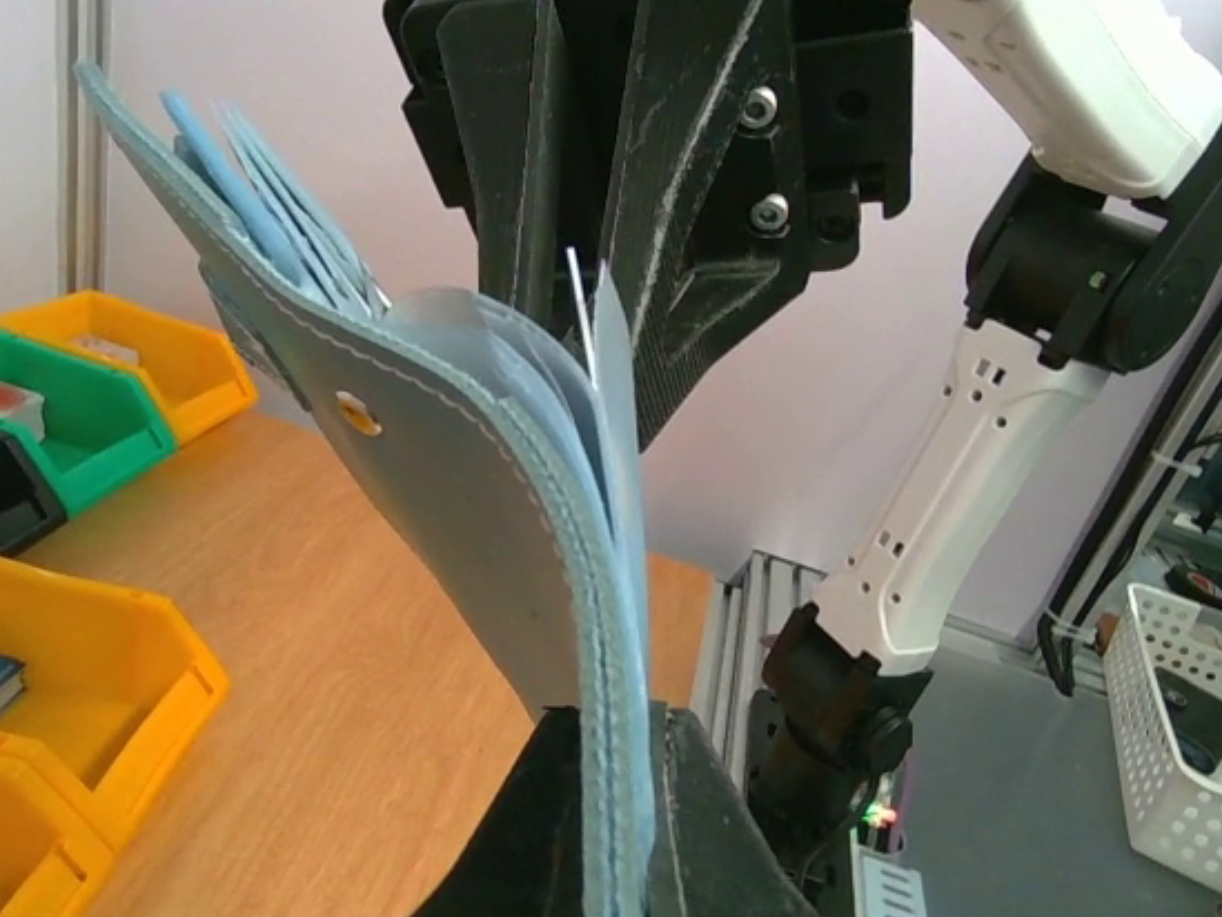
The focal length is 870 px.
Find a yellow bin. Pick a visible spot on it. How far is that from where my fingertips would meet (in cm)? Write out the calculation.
Where the fingertips would meet: at (617, 756), depth ≈ 9.5 cm
Yellow bin: at (190, 370), depth ≈ 79.7 cm
Ahead = object depth - fingertip depth = 79.7 - 9.5 = 70.2 cm
Right of the fingertips ≈ -38.8 cm
Down from the fingertips ≈ -10.5 cm
Total distance = √(ahead² + right² + down²) = √(70.2² + (-38.8)² + (-10.5)²) = 80.9 cm
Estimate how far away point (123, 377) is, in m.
0.68
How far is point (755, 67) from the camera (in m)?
0.14
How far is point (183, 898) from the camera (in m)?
0.42
